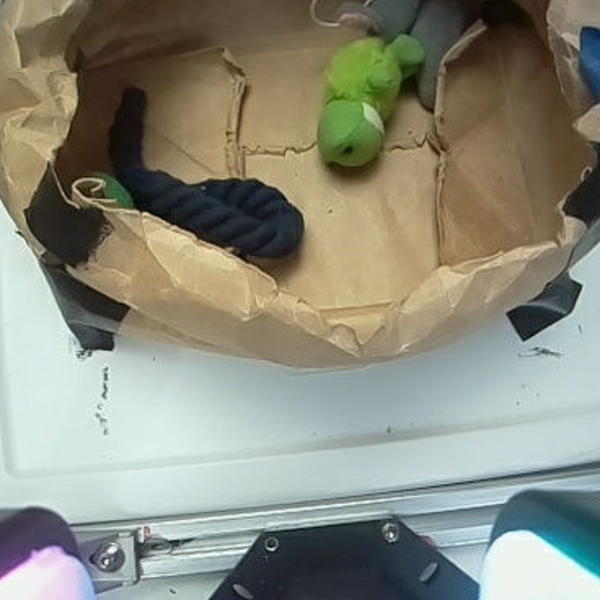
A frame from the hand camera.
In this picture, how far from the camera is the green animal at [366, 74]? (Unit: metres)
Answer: 0.26 m.
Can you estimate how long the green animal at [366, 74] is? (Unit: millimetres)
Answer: 67 mm.
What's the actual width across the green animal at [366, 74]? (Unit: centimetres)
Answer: 4 cm.
